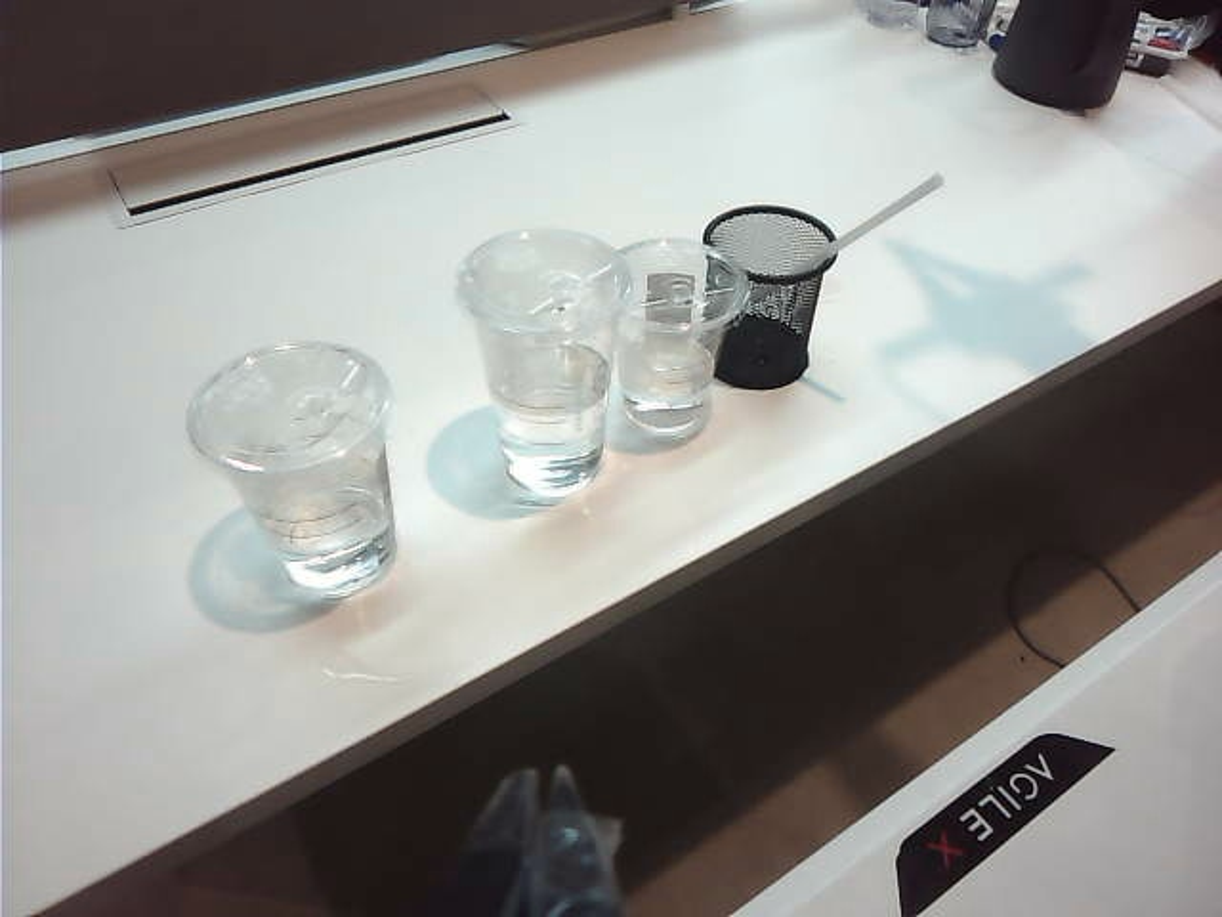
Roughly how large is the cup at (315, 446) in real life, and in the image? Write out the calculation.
True size ≈ 13.7 cm
Edges: (249, 354), (392, 554)
Size in pixels = √((392 - 249)² + (554 - 354)²) = 246 px
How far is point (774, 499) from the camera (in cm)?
56.3
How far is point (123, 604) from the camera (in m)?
0.494
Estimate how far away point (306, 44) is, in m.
0.892
